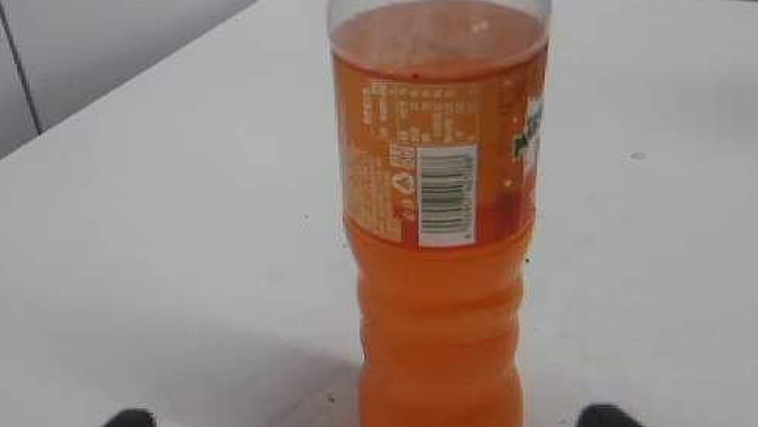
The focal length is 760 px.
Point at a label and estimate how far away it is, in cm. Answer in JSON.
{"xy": [438, 155], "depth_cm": 20.8}
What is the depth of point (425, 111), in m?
0.202
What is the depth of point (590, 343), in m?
0.335
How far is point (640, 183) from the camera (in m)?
0.438
